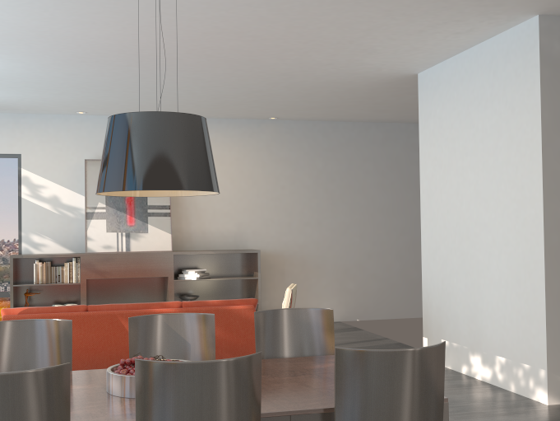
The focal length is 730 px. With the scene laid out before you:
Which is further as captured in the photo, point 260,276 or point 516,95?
point 260,276

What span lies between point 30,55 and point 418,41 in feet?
12.1

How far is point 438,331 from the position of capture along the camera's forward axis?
7.66 m

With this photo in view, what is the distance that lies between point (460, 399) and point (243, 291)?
17.3 ft

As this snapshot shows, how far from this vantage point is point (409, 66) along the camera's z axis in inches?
304

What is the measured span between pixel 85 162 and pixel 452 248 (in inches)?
218

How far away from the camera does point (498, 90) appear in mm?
6509

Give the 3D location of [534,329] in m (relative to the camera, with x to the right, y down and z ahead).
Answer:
(2.10, 0.98, 6.01)

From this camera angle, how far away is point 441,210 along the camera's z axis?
7.57 m

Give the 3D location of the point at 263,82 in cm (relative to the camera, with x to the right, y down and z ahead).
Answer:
(-19, -148, 846)

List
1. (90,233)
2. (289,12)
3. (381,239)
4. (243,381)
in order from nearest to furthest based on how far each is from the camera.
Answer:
(243,381) → (289,12) → (90,233) → (381,239)

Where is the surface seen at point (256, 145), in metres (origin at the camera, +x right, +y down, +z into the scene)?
(-0.35, -1.00, 11.19)

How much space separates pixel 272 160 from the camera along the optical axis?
11254 millimetres

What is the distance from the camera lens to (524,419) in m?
5.40

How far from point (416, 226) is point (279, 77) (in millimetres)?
4591

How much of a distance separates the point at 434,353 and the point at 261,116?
8.37m

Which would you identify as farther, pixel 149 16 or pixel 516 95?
pixel 516 95

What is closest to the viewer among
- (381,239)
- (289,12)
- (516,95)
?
(289,12)

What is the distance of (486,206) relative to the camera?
265 inches

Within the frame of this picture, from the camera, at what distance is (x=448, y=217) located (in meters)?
7.43

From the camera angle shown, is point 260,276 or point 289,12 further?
point 260,276

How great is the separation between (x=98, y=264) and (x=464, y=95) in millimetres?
5408

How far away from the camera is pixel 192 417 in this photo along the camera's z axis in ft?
8.48
